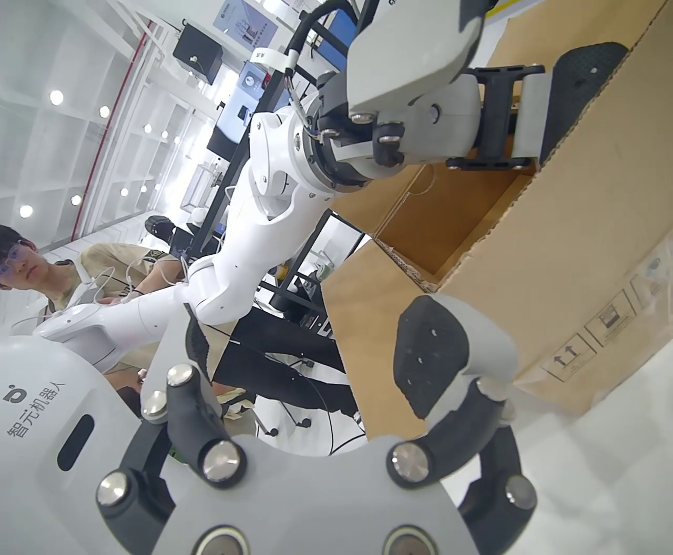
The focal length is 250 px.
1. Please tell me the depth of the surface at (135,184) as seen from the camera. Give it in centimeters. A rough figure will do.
507
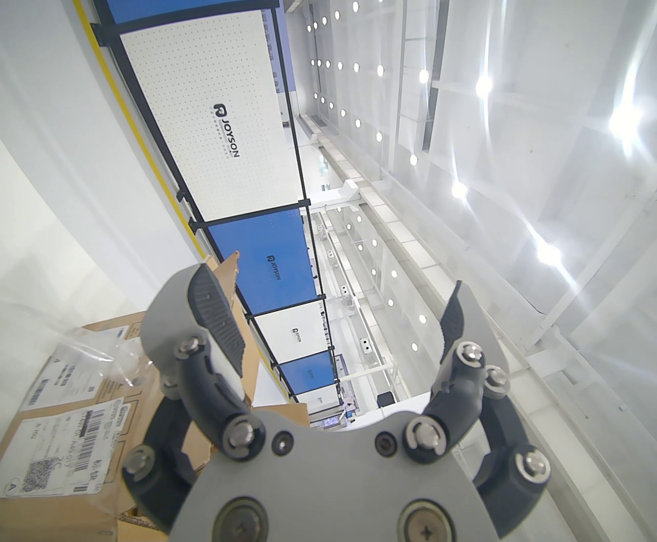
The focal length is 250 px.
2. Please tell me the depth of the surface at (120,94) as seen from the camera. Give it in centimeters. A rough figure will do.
159
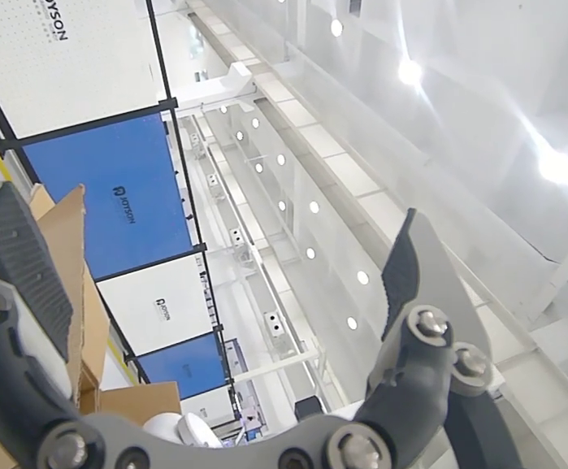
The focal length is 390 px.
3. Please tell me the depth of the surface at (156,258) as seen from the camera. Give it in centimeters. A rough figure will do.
344
